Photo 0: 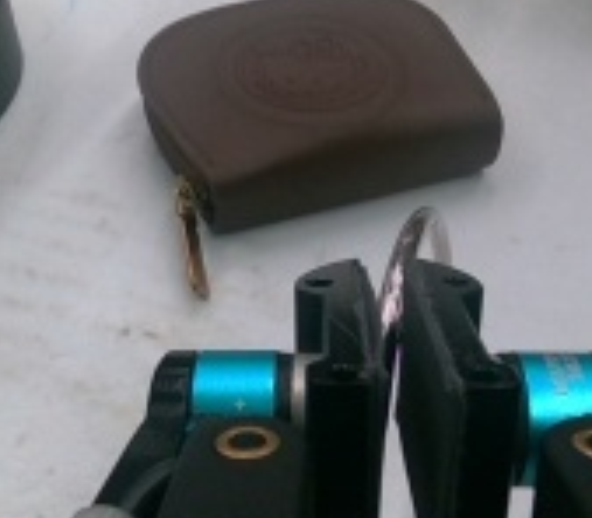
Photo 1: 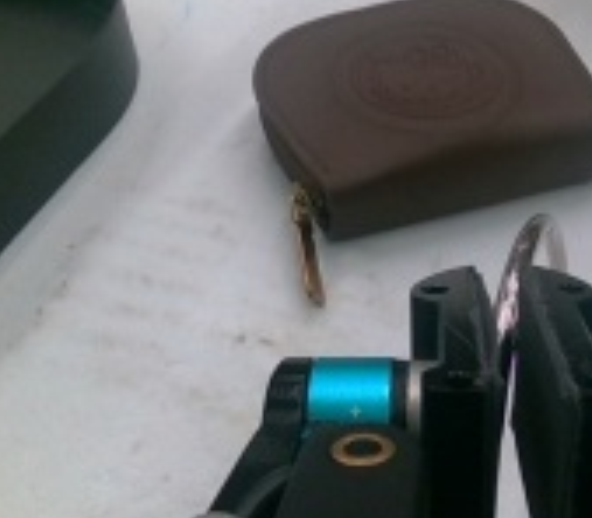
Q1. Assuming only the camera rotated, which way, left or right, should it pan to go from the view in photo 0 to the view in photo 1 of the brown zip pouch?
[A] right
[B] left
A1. B

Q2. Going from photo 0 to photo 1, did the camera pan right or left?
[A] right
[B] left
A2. B

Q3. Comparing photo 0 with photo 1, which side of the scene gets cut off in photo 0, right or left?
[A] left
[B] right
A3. A

